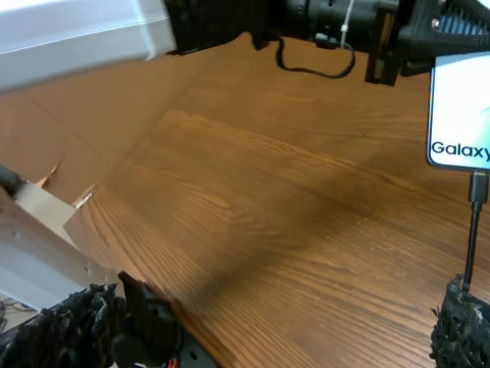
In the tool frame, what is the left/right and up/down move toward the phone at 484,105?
It's 14.4 centimeters to the right and 2.4 centimeters up in the gripper's frame.
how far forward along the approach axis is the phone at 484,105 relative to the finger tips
Close to 16.6 centimeters.
